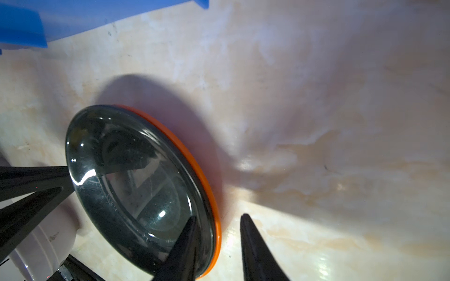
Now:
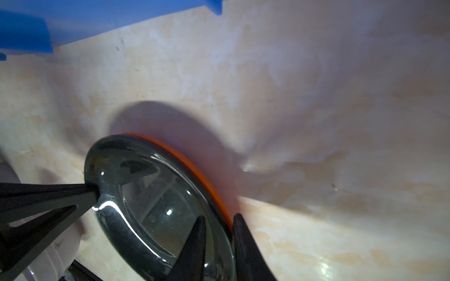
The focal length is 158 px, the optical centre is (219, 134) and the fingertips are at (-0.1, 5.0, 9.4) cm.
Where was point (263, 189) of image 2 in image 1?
[256, 174]
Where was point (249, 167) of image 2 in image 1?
[241, 151]
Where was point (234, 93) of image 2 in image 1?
[226, 75]
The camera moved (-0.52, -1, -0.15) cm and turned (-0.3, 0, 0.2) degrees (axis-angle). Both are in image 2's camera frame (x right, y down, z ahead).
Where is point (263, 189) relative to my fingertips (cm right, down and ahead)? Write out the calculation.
Same point in image 1: (256, 174)
Lens distortion: small
Without the rotation = (256, 174) rotated by (0.3, 0, -0.2) degrees = (256, 173)
Disparity in y = 173 - 189 = -16 px
Pixels from centre = 173 - 134 = 39 px
Depth = (focal length × move down - pixels from centre × move ahead) / disparity = (158 × (-1) - 39 × (-0.15)) / (-16) = (-158 - (-5.85)) / (-16) = -152.15 / (-16) = 9.5 cm
Right of the camera ≈ 2.7 cm
Down from the camera ≈ 3.1 cm
Offset = (right, down, depth) - fingertips = (2.7, 3.1, 9.5) - (-0.1, 5.0, 9.4) = (2.8, -1.9, 0.1) cm
Between the fingers? maybe
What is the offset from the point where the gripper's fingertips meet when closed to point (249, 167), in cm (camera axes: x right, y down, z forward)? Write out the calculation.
Same point in image 1: (241, 151)
Lens distortion: small, but non-square pixels can throw off triangulation
Depth by eye ≈ 10.1 cm
Right of the camera = (x - centre x) × depth / focal length = (249 - 219) × 10.1 / 158 = 1.9 cm
Down from the camera = (y - centre y) × depth / focal length = (167 - 134) × 10.1 / 158 = 2.1 cm
Offset = (right, down, depth) - fingertips = (1.9, 2.1, 10.1) - (-0.1, 5.0, 9.4) = (2.0, -2.9, 0.7) cm
Between the fingers? no
